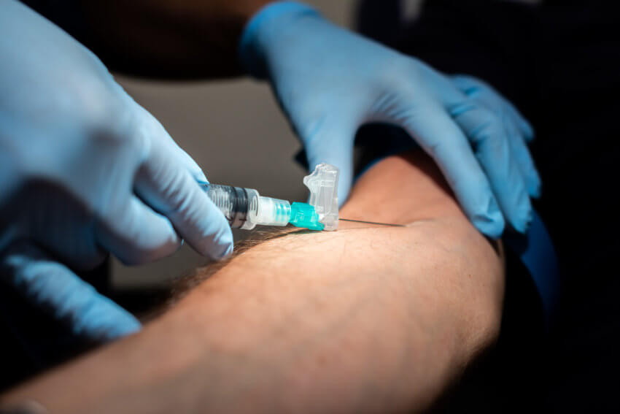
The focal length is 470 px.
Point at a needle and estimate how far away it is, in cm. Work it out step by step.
Position in the image: (372, 223)
Opposite edges: (338, 219), (405, 226)
Size in pixels = sqrt((405 - 338)^2 + (226 - 219)^2) = 67 px
True size: about 3.1 cm
Depth = focal length * true size / size in pixels = 470 * 3.1 / 67 = 21.7 cm
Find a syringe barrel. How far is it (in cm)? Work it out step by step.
Position in the image: (248, 207)
Opposite edges: (206, 194), (289, 218)
Size in pixels = sqrt((289 - 206)^2 + (218 - 194)^2) = 86 px
True size: about 3.6 cm
Depth = focal length * true size / size in pixels = 470 * 3.6 / 86 = 19.7 cm
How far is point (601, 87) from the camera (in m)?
0.297
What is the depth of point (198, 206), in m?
0.183
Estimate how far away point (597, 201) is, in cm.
27.7
